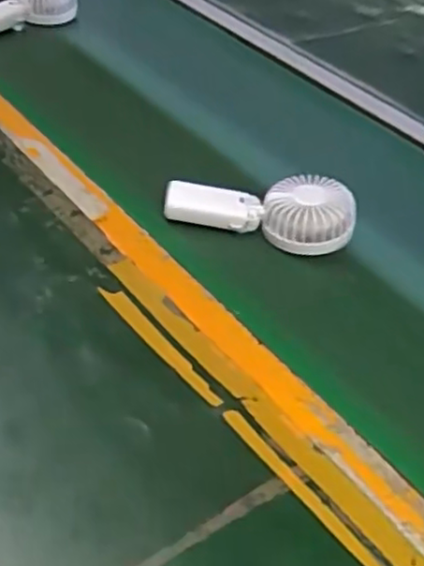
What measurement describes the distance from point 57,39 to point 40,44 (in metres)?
0.03

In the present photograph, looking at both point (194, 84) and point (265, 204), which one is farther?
point (194, 84)

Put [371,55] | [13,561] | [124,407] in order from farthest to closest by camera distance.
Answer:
1. [371,55]
2. [124,407]
3. [13,561]

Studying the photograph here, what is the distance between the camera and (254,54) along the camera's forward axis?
0.97 metres

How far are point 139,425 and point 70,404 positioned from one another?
0.05 metres

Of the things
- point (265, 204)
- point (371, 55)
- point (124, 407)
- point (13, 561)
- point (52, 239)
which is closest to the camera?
point (13, 561)

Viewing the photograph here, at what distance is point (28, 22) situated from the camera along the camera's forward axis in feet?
3.08

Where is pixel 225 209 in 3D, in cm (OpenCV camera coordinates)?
(1.1, -7.3, 67.5)

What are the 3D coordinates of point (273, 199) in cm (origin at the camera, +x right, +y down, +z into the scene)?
(5.9, -8.4, 68.4)

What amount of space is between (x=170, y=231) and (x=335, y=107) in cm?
34.4

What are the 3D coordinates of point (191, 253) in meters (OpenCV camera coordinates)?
(-0.022, -0.029, 0.665)

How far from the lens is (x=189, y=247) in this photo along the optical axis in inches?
26.35

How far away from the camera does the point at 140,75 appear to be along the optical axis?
3.111 feet

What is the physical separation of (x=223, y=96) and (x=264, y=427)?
21.62 inches

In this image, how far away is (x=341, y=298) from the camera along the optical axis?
2.026 ft

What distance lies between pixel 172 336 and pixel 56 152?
292 mm

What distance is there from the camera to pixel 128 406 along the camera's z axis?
1.623ft

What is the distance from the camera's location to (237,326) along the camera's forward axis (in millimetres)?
585

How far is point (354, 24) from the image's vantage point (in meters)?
1.14

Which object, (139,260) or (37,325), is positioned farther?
(139,260)

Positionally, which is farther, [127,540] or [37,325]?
[37,325]

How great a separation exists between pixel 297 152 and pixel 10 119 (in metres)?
0.36

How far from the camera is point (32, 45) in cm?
94.7
